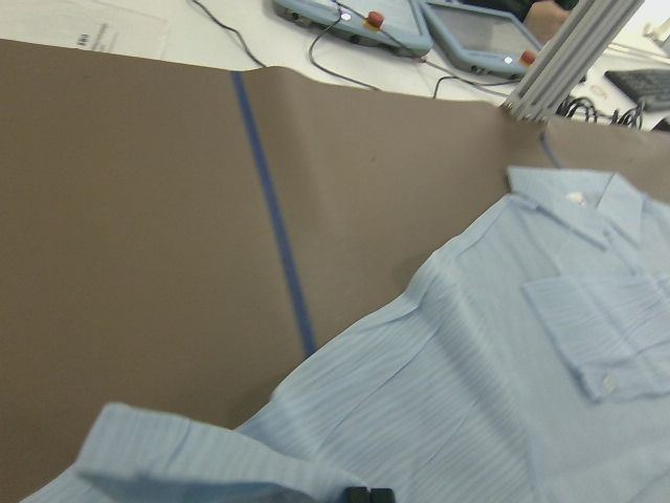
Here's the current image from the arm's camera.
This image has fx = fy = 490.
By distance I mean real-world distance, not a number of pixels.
Operator: distance between point (x=407, y=386) and point (x=165, y=92)?
Robot: approx. 31.1 cm
Operator: From this vantage point, how far off is point (x=360, y=243)?
Robot: approx. 38.2 cm
Operator: Could you estimate how far point (x=177, y=274) is from the camera?
Robot: approx. 31.4 cm
Operator: Report the depth value at point (x=407, y=386).
Robot: approx. 31.7 cm
Operator: What distance is point (x=165, y=92) from the camera at?
Robot: approx. 41.6 cm
Operator: Check which of point (x=515, y=425) and point (x=563, y=336) is farther from the camera.
Robot: point (x=563, y=336)
Operator: How far away from the viewer does point (x=284, y=272) sit?
Robot: approx. 34.2 cm
